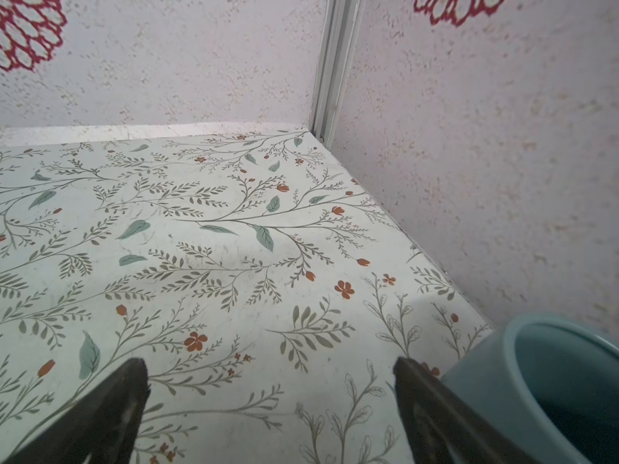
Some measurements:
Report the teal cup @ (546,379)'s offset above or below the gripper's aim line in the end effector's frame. The TCP, moving up or down in the gripper frame to center on the teal cup @ (546,379), needs to go 2.1in down.
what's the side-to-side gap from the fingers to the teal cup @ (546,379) The off-center distance of the teal cup @ (546,379) from the gripper centerline is 6.3in right.
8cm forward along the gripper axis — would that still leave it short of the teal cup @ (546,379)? nope
